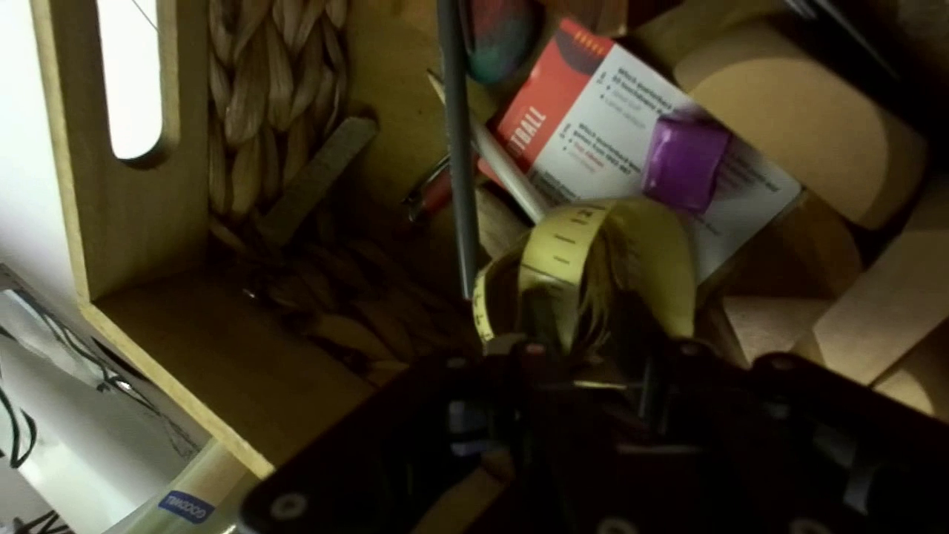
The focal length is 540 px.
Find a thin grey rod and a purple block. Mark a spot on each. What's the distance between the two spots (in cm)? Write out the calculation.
Thin grey rod: at (457, 149), depth: about 18.8 cm
Purple block: at (685, 164), depth: about 16.2 cm
Difference in the image plane: about 6.9 cm
Depth difference = 18.8 - 16.2 = 2.6 cm
Straight-line distance = sqrt(difference in the image plane^2 + depth difference^2) = sqrt(6.9^2 + 2.6^2) = 7.4 cm
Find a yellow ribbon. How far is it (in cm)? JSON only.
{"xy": [564, 240], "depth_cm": 15.2}
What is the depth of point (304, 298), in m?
0.217
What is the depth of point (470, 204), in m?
0.193
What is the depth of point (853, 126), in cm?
13.1
